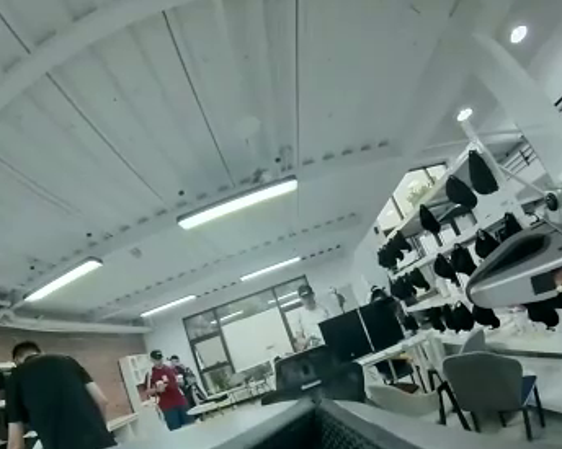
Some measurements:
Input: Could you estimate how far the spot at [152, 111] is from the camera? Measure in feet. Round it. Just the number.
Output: 6
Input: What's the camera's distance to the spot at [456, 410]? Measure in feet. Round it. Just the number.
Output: 3
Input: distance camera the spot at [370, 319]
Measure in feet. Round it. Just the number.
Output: 8
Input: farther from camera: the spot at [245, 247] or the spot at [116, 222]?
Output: spot at [245, 247]
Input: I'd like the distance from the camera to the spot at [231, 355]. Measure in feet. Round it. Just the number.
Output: 14
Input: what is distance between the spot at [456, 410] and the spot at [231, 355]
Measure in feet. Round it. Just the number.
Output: 14
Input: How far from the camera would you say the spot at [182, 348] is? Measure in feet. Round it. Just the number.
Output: 15
